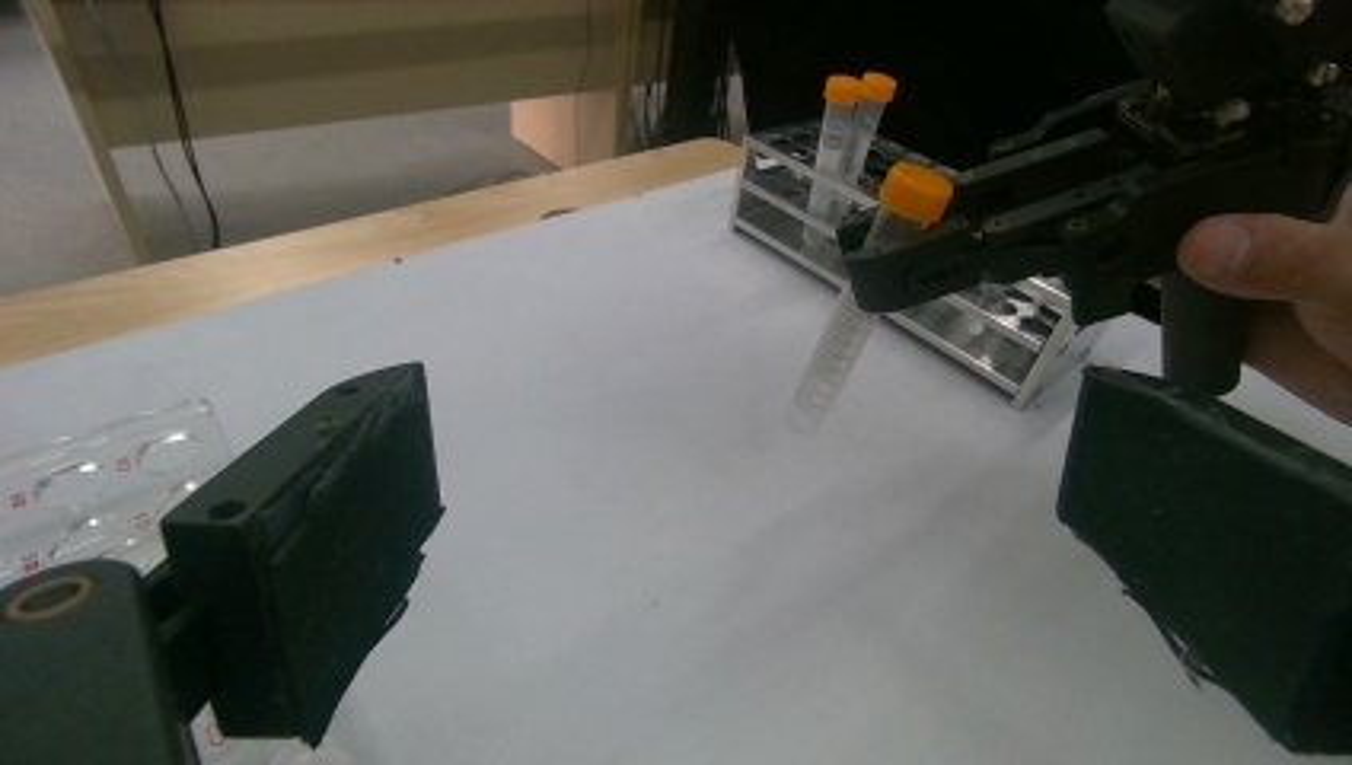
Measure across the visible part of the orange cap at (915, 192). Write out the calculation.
Real size ≈ 2.0 cm
Edges: (887, 178), (944, 206)
Size in pixels = √((944 − 887)² + (206 − 178)²) = 64 px
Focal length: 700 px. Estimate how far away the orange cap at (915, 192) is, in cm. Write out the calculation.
Distance = focal length × real size / size in pixels = 700 × 2.0 / 64 = 21.9 cm
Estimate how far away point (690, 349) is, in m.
0.403
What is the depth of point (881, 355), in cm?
42.2
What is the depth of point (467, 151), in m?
2.231
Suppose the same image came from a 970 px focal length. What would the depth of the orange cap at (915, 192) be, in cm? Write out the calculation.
Distance = focal length × real size / size in pixels = 970 × 2.0 / 64 = 30.3 cm
